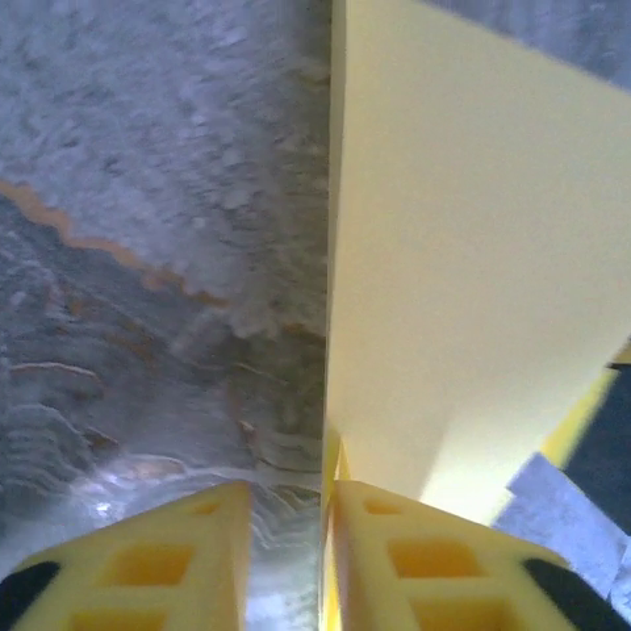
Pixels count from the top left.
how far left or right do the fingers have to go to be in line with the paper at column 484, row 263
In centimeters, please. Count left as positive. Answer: -5.6
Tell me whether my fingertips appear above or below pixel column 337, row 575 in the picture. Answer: above
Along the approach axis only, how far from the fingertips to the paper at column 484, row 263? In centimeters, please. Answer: 7.1
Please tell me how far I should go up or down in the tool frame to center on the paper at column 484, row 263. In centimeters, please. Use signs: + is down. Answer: -2.2
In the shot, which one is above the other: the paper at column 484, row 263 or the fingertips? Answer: the paper at column 484, row 263
